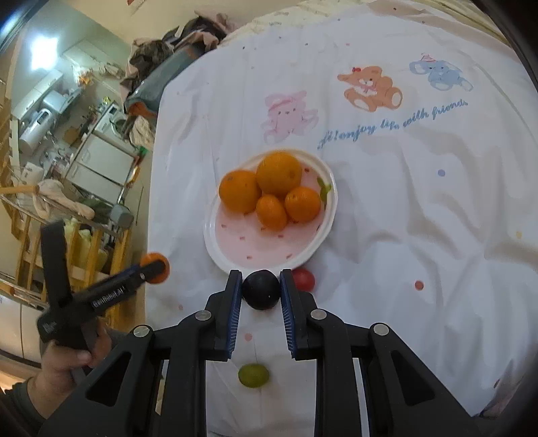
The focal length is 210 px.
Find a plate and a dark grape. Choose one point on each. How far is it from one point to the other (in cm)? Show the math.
Plate: at (232, 255), depth: about 28.1 cm
Dark grape: at (260, 289), depth: about 11.1 cm
Offset in the image plane: about 4.0 cm
Depth offset = 28.1 - 11.1 = 17.0 cm
Distance = sqrt(offset in the image plane^2 + depth offset^2) = sqrt(4.0^2 + 17.0^2) = 17.5 cm
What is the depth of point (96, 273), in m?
1.18
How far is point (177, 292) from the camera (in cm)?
30.3
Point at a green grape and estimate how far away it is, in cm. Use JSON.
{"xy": [253, 375], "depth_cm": 17.7}
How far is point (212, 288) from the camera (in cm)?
28.2
